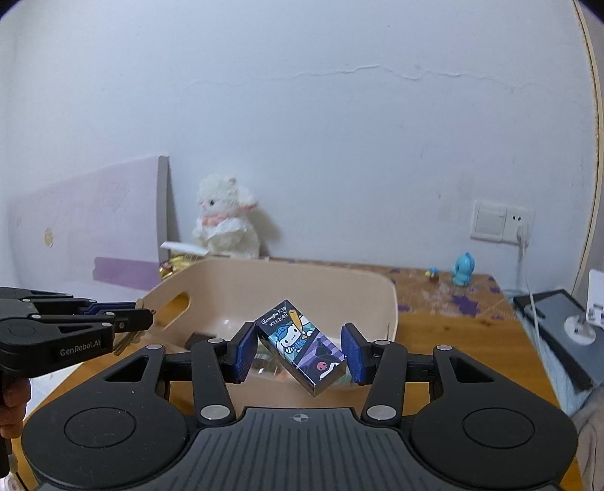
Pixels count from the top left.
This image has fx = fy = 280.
In an unaltered print of this photo, which half, right or left, should you tell a friend to check for the blue figurine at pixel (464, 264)?
right
Assuming x increases rightward, does the blue figurine have a smaller x-coordinate than the image's centre pixel?
no
